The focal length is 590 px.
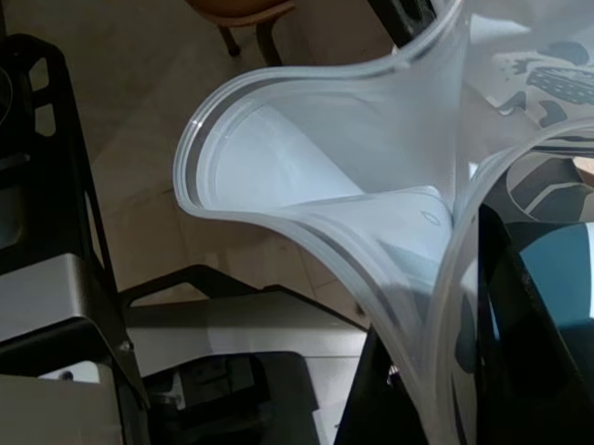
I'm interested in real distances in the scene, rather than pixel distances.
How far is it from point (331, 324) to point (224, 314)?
0.14 meters

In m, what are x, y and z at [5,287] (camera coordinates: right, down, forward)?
(-0.214, 0.049, 0.482)

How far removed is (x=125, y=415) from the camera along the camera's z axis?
45.1 cm

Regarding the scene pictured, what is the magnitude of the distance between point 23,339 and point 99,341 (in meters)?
0.05

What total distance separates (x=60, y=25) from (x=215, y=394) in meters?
1.06

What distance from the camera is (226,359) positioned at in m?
0.78

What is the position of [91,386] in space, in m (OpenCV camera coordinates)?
(-0.137, 0.112, 0.429)

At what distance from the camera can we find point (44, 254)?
493 millimetres

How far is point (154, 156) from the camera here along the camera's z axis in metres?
1.24

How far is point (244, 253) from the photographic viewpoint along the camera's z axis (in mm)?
1082

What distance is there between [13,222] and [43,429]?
20.6cm

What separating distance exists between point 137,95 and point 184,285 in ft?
1.98

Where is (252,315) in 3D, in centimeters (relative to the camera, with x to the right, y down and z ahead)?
(-5.4, 11.8, 77.0)

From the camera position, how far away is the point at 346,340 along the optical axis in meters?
0.72

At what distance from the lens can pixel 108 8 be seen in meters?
1.44

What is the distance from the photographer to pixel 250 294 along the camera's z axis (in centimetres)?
79.0

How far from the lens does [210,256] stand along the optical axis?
110.4 cm
